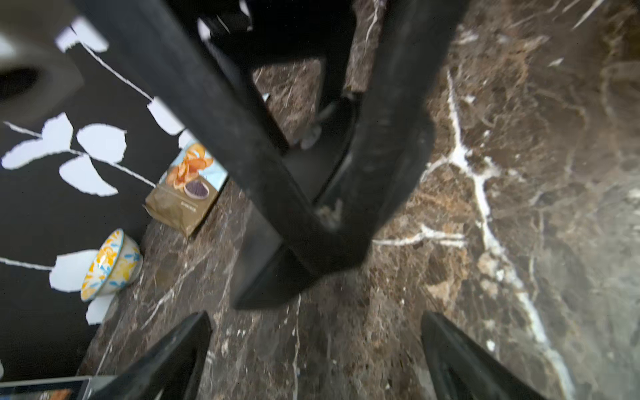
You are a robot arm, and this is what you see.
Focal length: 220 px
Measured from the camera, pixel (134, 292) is 40.1 cm away.
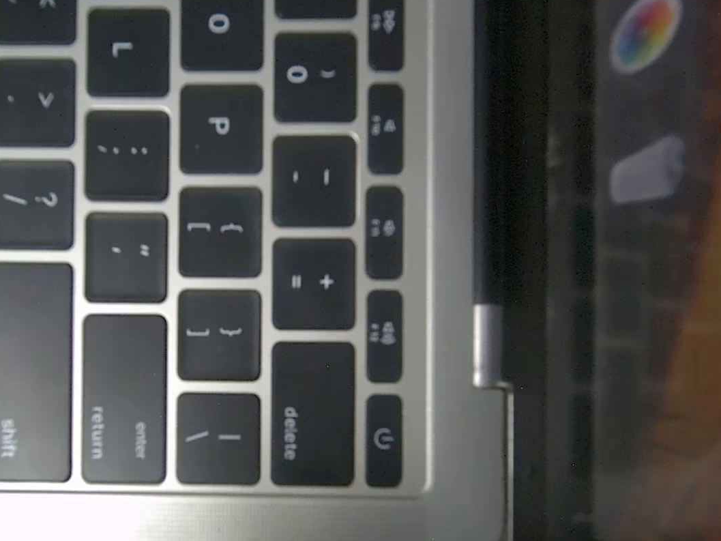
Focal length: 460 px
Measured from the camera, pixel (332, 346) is 8.9 cm away.
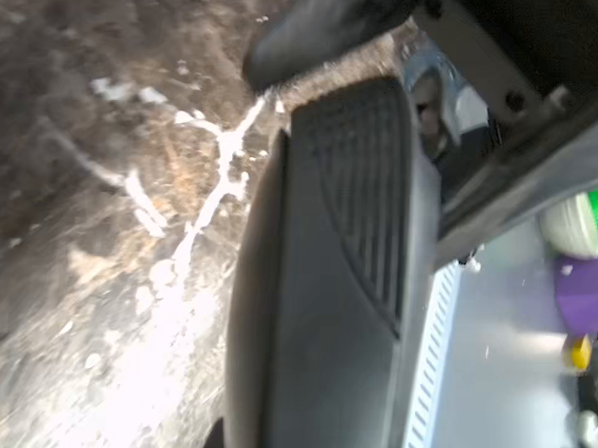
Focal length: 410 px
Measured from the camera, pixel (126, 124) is 19.5 cm away.
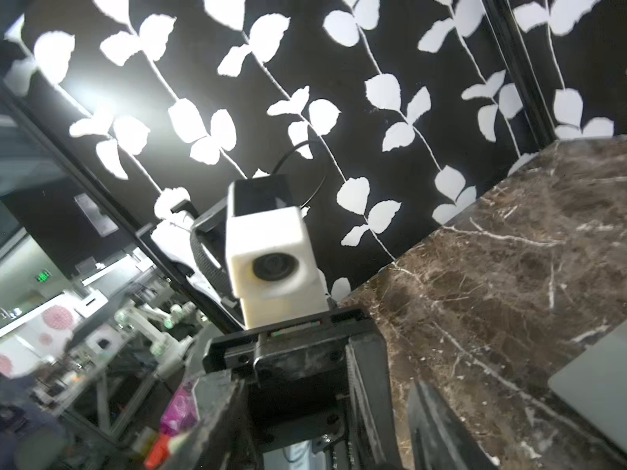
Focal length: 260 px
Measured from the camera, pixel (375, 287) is 67.1 cm away.
